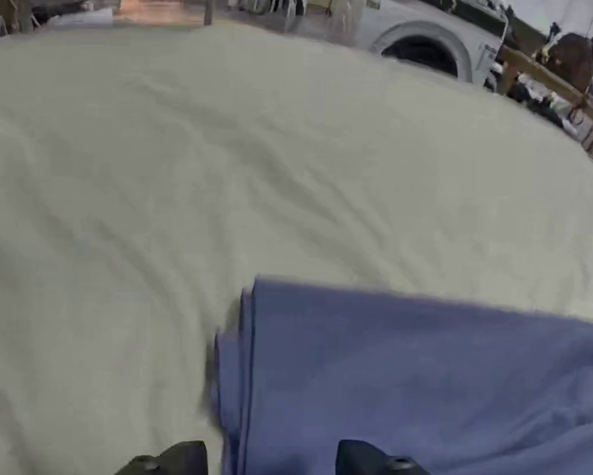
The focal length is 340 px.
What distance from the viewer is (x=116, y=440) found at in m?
0.116

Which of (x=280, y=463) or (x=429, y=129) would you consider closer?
(x=280, y=463)

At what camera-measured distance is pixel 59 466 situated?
9.9 centimetres

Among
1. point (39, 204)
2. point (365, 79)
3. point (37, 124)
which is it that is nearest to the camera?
point (39, 204)

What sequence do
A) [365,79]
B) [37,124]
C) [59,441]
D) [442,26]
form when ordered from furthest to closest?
[442,26], [365,79], [37,124], [59,441]

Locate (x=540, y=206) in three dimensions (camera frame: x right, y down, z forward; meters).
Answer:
(0.328, -0.053, 0.392)

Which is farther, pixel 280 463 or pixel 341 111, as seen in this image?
pixel 341 111

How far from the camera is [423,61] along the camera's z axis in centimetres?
122.2

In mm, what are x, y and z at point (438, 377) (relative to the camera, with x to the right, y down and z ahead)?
(76, 70, 160)

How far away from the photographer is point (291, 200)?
0.257m

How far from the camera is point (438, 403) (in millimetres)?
152

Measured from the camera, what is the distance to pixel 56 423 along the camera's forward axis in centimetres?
11.2

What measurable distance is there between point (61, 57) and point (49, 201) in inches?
18.06

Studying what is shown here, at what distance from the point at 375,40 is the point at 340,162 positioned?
1109 millimetres

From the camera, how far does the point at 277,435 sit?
12.7 centimetres

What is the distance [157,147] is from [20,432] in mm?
239

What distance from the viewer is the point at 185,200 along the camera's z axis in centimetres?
23.3

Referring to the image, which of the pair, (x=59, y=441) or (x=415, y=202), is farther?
(x=415, y=202)

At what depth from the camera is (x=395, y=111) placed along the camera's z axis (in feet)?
1.587

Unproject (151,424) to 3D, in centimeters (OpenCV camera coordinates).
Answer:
(-6.4, 8.1, 12.6)

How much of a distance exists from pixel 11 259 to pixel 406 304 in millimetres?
243

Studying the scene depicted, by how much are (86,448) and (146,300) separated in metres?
0.083

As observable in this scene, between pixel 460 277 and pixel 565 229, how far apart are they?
27.0 cm
